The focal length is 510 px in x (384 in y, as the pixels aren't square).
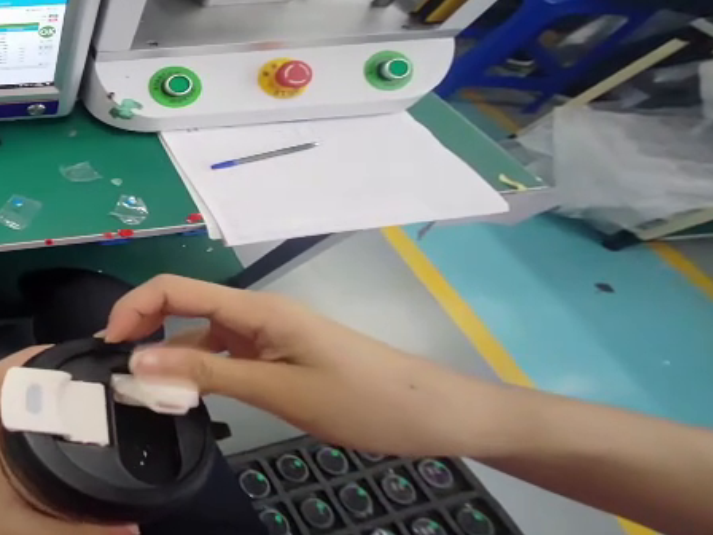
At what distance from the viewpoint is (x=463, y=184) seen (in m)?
0.720

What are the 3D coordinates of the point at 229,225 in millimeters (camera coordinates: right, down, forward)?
(-92, -47, 545)

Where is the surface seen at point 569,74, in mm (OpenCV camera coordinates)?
(546, -736, 2026)

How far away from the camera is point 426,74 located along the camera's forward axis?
726mm

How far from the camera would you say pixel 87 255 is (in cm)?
91.6

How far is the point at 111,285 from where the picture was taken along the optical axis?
0.970 metres

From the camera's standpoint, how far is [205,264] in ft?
3.557

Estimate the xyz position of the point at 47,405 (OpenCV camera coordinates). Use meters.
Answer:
(-0.099, 0.077, 0.189)

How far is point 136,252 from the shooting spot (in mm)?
983

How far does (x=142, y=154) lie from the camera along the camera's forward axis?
0.546 metres

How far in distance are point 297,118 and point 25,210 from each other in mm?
352

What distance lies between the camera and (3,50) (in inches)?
14.79

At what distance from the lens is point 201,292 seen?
215 mm
